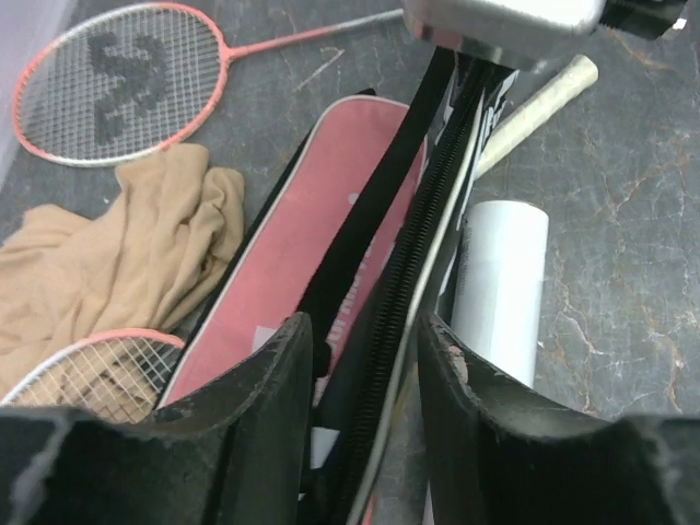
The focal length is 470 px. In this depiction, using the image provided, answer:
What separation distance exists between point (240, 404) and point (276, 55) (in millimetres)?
489

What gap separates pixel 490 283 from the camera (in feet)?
1.125

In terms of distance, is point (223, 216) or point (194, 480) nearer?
point (194, 480)

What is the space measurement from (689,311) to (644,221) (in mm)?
82

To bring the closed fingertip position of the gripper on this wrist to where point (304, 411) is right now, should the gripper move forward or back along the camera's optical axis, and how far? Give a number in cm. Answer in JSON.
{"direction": "back", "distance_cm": 3.1}

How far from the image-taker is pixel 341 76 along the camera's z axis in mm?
482

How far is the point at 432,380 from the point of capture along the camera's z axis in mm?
107

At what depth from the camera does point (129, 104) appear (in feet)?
1.657

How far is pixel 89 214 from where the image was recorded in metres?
0.481

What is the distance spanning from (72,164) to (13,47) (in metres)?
0.165

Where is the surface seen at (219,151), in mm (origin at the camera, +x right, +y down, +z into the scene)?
(-130, -111, 479)

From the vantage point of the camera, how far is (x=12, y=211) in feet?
1.630

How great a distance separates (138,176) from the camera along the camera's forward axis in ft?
1.531

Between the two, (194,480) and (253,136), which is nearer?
(194,480)

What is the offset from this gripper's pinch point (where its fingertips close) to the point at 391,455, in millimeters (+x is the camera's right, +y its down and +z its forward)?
(28, 134, 224)

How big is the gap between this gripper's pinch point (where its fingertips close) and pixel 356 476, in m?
0.045

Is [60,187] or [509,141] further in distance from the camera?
[60,187]

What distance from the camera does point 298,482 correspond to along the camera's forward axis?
4.33 inches

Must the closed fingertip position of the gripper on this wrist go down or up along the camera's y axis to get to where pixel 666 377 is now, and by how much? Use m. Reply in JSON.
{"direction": "down", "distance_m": 0.072}

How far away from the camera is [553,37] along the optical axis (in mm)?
99

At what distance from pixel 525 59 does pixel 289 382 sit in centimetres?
9.4

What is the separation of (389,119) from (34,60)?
0.424m

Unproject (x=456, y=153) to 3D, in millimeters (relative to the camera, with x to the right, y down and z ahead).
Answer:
(43, -43, 187)

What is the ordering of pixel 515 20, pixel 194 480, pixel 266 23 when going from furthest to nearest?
1. pixel 266 23
2. pixel 515 20
3. pixel 194 480

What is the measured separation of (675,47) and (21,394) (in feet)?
2.148

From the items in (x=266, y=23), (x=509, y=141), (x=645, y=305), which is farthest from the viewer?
(x=266, y=23)

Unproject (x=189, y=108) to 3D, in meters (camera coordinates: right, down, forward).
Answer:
(-0.163, -0.157, 0.490)
